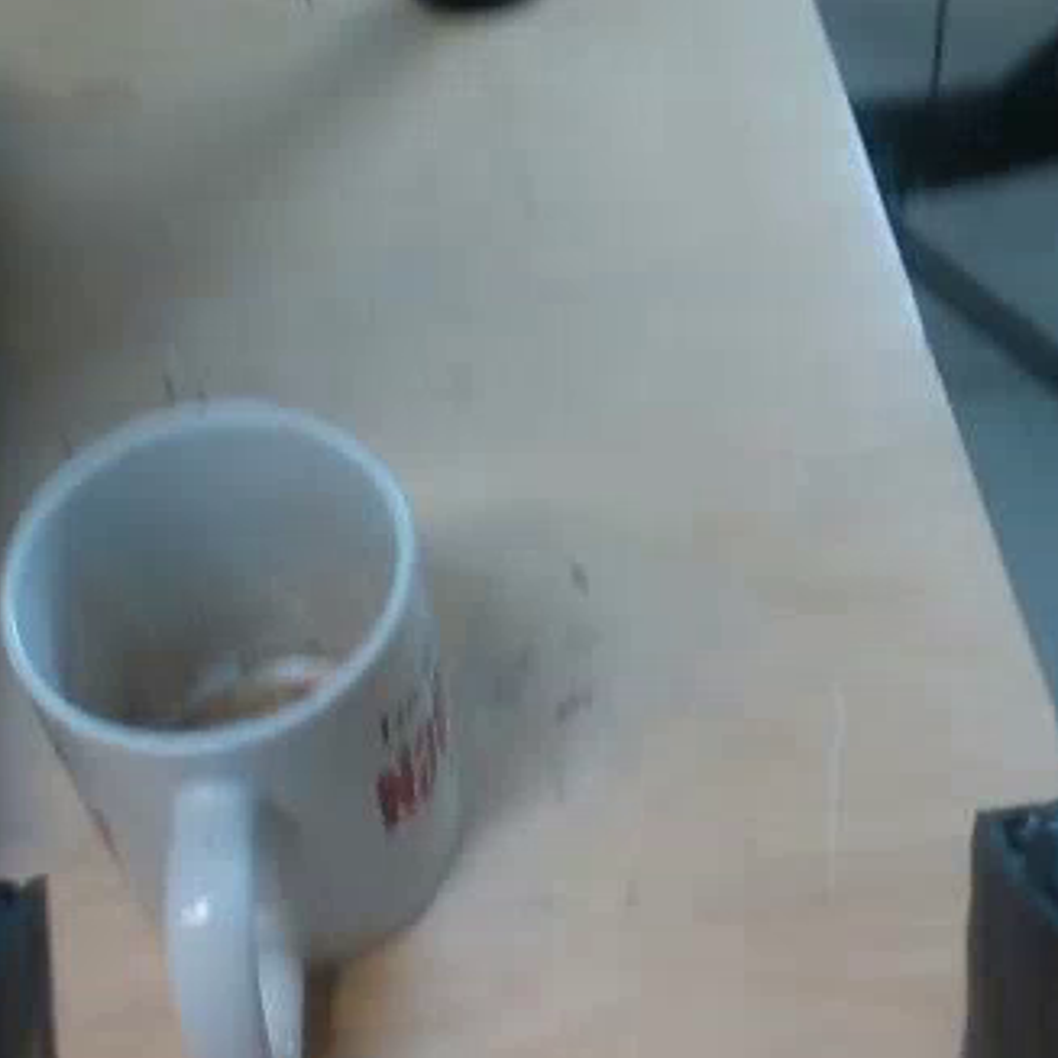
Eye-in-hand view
For someone facing the lens head-on, which arm, right or left, would have to reach across their body to touch the white mug?
Answer:
left
Would the white mug sit on the right once the photo is rotated through 180 degrees?
Answer:
yes
